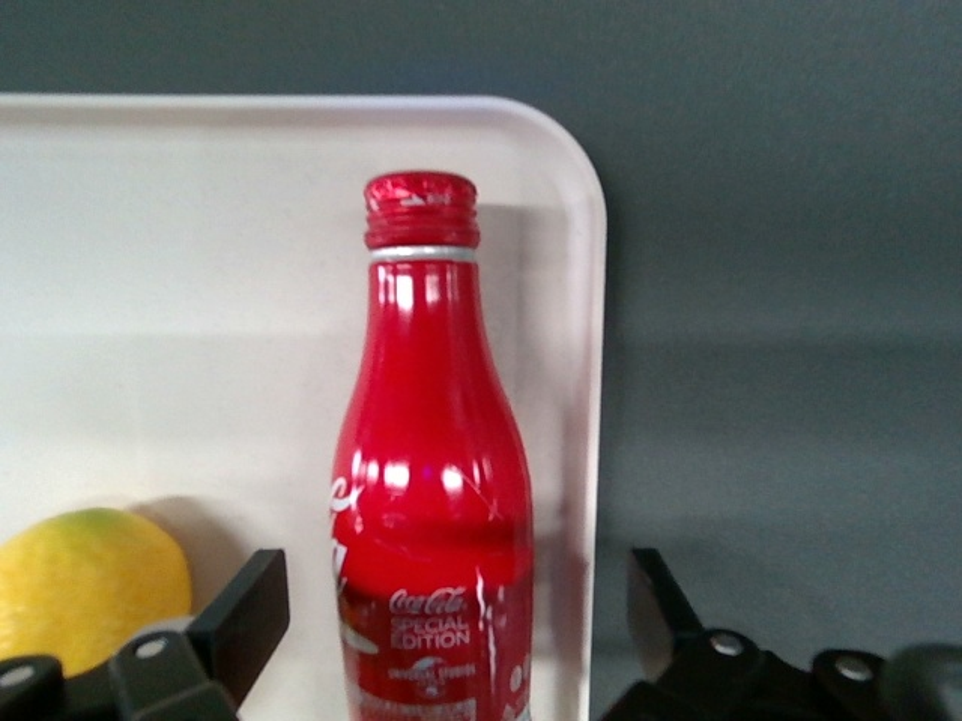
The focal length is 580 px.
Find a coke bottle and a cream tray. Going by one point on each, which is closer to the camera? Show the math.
Coke bottle: pixel (433, 497), depth ≈ 13.0 cm
Cream tray: pixel (181, 271), depth ≈ 17.6 cm
Comparison: 13.0 < 17.6
Answer: coke bottle
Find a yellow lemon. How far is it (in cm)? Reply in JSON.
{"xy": [90, 579], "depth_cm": 14.8}
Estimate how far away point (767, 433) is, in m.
0.177
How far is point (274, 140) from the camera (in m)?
0.171
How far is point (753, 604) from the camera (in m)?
0.182
